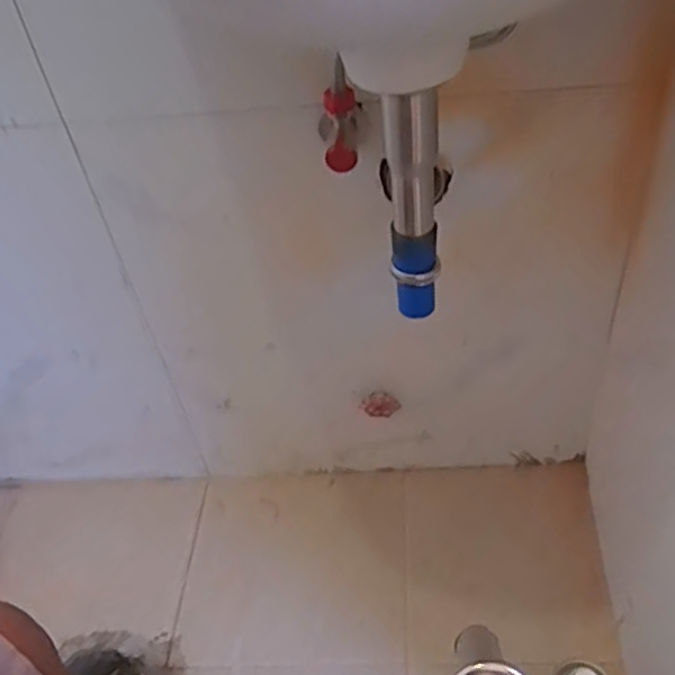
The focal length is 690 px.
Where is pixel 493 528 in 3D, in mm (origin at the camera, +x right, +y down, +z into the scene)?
(206, 252, 896)

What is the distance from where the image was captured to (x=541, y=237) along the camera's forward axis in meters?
0.739

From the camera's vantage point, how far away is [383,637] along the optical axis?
2.794ft

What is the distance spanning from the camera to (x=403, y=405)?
0.914 meters

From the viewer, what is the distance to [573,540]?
879mm

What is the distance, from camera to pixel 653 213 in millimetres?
688

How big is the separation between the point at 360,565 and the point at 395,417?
202 mm

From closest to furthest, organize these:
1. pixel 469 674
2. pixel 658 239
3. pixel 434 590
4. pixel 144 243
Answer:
1. pixel 469 674
2. pixel 658 239
3. pixel 144 243
4. pixel 434 590

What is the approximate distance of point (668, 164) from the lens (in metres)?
0.653

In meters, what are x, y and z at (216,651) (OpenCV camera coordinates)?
(-0.154, 0.400, 0.874)

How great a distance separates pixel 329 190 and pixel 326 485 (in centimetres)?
47.6

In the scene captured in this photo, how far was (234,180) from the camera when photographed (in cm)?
72.4

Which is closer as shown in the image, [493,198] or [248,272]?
[493,198]

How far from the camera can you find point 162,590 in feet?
3.111

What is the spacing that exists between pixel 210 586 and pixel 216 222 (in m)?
0.501

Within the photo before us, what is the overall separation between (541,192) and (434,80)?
29.8 cm

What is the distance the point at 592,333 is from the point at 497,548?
1.001ft

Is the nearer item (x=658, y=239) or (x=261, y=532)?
(x=658, y=239)

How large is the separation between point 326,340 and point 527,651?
0.452m

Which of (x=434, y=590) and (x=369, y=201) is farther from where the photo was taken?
(x=434, y=590)

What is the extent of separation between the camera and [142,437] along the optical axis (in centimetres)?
103.8

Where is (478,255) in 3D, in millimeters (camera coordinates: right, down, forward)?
(154, -89, 753)

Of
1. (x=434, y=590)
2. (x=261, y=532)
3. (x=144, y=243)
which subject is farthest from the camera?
(x=261, y=532)
